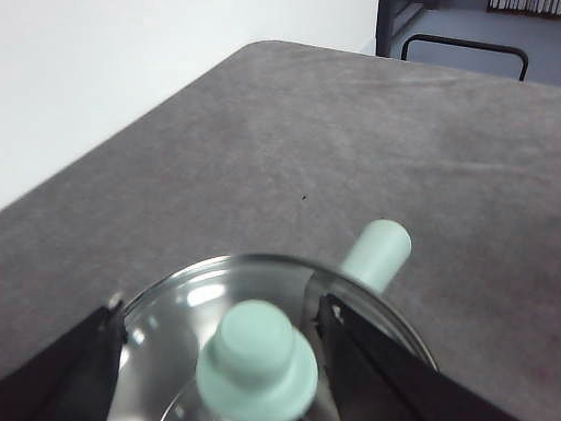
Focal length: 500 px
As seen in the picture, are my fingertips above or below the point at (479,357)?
above
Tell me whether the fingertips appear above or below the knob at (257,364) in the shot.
above
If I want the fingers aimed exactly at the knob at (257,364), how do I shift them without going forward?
1.3 cm to the right; 5.6 cm down
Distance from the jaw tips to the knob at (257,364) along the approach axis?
4.9 cm
